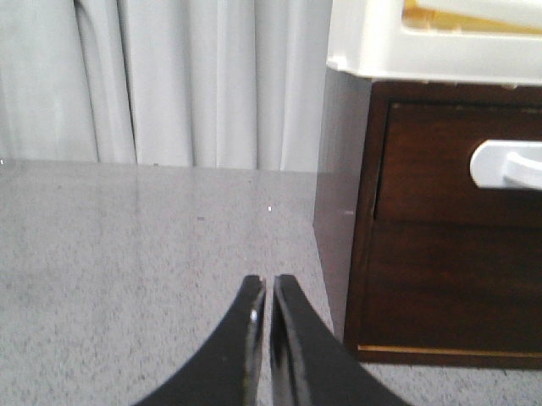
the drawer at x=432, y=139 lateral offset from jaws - 0.106 meters right
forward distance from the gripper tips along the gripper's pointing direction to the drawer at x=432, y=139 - 0.163 meters
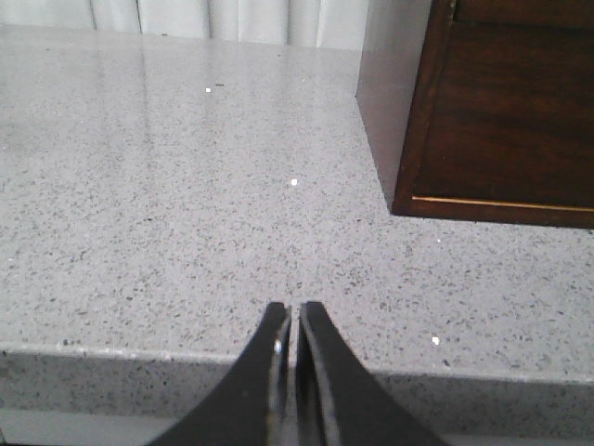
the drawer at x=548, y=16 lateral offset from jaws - 0.128 meters right
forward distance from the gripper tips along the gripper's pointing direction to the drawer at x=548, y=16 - 0.151 meters
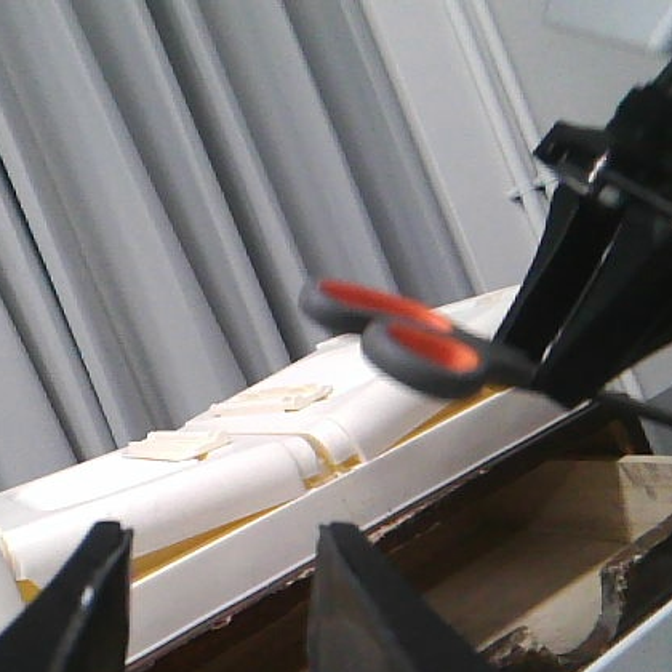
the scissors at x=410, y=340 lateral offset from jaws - 0.070 meters right
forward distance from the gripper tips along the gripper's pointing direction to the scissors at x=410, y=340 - 0.167 meters
